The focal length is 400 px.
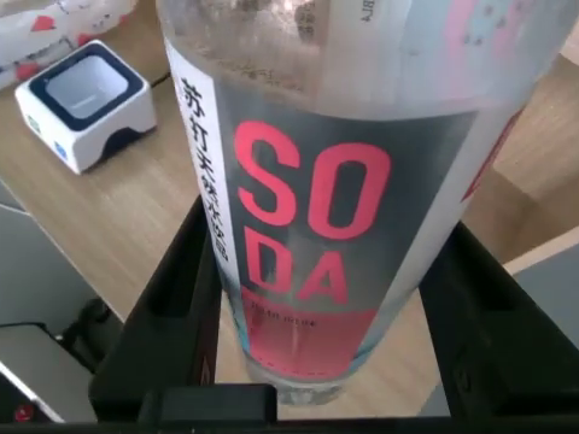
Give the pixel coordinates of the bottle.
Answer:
(348,181)

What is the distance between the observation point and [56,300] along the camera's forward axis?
1.018 meters

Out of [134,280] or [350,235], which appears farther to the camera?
[134,280]

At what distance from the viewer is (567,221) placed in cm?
41.0

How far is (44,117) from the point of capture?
396mm

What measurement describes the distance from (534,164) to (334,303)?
52.0 centimetres

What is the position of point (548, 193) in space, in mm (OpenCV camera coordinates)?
(330, -30, 509)

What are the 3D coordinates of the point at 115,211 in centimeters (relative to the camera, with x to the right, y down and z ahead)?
(-18.5, -0.6, 41.3)

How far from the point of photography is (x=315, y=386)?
0.404 ft

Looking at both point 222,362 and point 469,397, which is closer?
point 469,397

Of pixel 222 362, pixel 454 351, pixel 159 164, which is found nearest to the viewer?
pixel 454 351

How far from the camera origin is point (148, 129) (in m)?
0.452

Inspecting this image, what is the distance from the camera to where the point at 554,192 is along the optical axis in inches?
19.58

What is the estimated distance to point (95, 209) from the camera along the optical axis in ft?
1.346

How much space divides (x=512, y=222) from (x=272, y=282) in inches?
20.82

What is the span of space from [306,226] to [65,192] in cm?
42.2

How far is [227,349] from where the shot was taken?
37.0 cm

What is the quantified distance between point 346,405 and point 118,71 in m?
0.413
